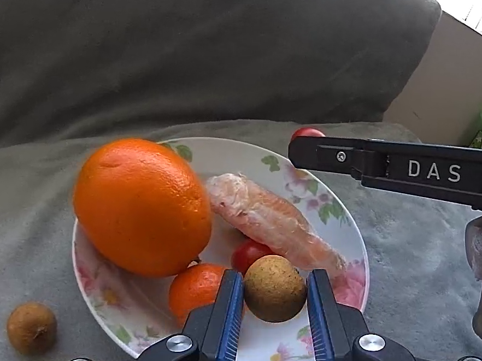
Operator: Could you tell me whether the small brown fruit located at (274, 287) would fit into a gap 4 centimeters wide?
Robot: Yes
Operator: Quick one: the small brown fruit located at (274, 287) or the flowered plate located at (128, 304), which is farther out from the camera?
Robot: flowered plate
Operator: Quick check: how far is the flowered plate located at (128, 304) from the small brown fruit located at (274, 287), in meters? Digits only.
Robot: 0.084
